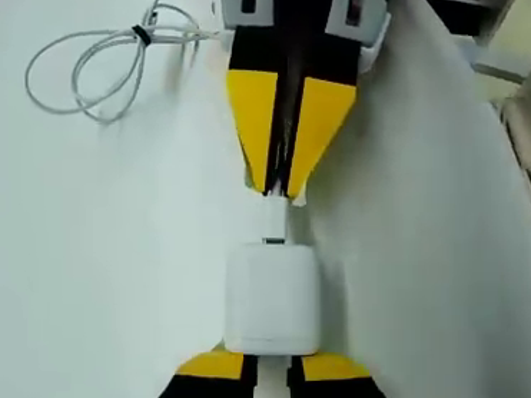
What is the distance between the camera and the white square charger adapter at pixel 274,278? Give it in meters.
The depth is 0.103 m.

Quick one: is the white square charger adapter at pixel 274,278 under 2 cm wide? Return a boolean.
False

